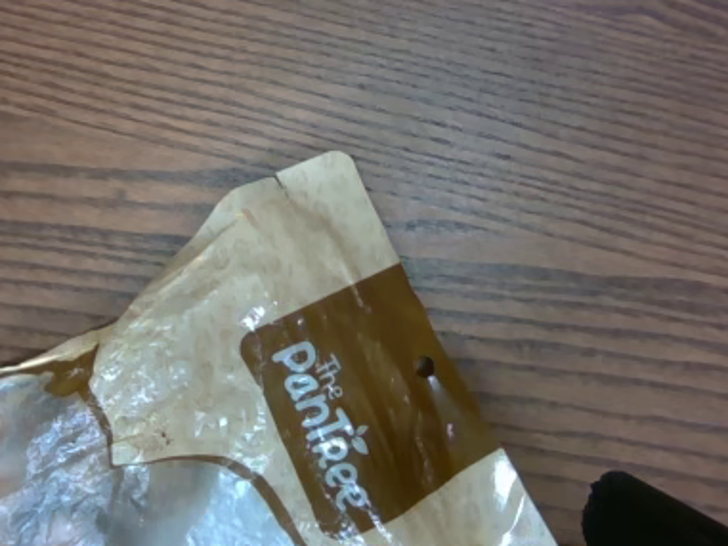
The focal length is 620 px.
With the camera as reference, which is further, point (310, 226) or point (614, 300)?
point (614, 300)

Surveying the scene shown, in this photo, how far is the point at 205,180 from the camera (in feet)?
0.69

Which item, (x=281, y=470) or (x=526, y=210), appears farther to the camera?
(x=526, y=210)

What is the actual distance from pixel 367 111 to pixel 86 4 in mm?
105

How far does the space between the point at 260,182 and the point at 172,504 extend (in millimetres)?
106

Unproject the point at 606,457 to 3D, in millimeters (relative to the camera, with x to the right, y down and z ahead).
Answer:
(83, 64, 225)

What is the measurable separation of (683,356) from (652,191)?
0.06 m

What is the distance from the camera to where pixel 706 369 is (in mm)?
225

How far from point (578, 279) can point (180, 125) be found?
14.7cm

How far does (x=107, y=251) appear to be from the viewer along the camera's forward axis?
0.692ft

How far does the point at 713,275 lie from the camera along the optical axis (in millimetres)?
224

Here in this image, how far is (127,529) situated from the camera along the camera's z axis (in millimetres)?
187

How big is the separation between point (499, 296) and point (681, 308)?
0.201 feet

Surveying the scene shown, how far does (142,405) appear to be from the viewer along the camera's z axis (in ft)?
0.59

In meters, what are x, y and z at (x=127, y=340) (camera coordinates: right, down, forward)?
(-0.071, 0.020, 0.179)

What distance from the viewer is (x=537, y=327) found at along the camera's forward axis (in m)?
0.22

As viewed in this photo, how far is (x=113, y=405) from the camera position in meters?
0.18

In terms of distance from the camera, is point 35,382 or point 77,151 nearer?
point 35,382

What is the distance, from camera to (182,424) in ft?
0.61

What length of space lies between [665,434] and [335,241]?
0.13m

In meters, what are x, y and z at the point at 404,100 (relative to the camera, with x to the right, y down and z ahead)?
(0.013, -0.059, 0.214)
